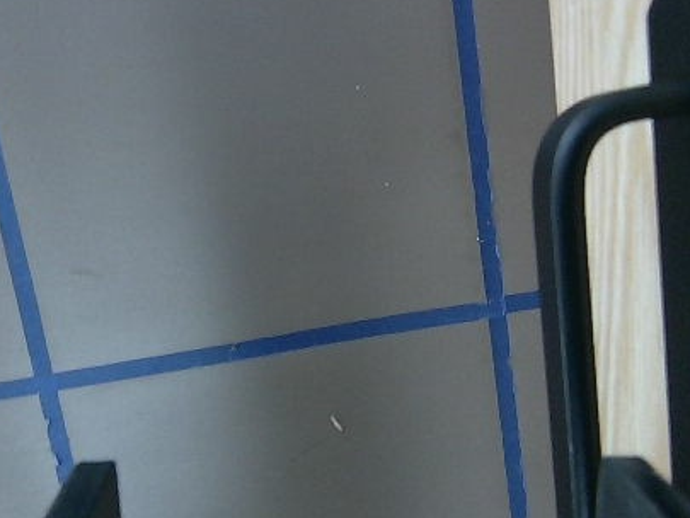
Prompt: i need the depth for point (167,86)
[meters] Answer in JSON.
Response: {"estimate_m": 0.392}

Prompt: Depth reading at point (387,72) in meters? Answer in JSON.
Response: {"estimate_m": 0.402}

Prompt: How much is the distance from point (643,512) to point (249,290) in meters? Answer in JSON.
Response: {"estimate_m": 0.303}

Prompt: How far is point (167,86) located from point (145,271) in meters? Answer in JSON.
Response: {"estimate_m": 0.094}

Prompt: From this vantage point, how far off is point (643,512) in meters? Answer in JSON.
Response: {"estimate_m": 0.127}

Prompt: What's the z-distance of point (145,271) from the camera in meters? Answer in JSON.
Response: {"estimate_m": 0.406}

